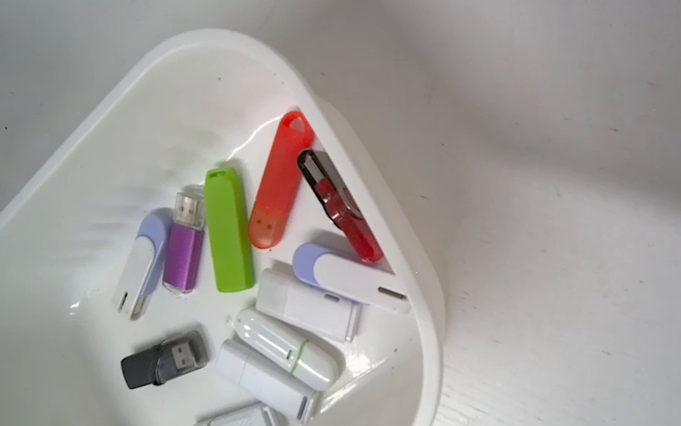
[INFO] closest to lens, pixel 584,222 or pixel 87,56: pixel 584,222
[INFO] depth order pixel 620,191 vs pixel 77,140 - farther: pixel 77,140
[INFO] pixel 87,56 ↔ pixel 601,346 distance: 29.9 cm
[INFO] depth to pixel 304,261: 21.6 cm
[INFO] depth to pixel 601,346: 16.9 cm
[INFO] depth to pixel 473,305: 18.9 cm
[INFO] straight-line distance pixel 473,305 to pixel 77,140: 17.6 cm
